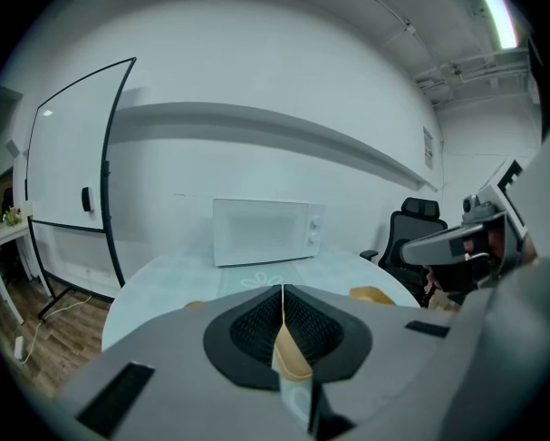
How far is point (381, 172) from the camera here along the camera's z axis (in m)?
1.106

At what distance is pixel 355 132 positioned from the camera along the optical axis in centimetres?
77.0

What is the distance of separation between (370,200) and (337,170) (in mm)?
486

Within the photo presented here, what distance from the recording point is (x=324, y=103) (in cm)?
67.6

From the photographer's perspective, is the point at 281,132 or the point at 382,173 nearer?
the point at 281,132

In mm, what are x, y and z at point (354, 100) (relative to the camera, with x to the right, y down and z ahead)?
(584, -892, 717)

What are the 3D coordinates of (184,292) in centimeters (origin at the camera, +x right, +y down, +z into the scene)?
(-26.1, 20.8, 32.9)

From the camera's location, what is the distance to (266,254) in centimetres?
52.6

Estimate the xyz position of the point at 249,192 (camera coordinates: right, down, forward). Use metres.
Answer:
(-0.159, -0.173, 0.839)

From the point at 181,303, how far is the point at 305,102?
3.514ft

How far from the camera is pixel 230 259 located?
479 mm

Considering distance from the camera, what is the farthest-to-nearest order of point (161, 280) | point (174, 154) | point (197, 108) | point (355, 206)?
point (355, 206)
point (174, 154)
point (197, 108)
point (161, 280)

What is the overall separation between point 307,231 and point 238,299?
51.3 cm

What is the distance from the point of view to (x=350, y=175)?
1.009 metres

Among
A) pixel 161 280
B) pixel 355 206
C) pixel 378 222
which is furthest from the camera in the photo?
pixel 378 222

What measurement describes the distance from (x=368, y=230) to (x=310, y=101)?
122.6 cm

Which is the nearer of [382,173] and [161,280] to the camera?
[161,280]

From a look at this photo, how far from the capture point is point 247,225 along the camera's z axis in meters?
0.471

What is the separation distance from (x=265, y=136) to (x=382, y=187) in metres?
1.229

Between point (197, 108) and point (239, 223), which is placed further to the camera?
point (197, 108)

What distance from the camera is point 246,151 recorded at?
777 millimetres

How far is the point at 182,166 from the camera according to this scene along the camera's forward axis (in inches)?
27.55

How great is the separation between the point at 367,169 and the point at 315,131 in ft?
2.091
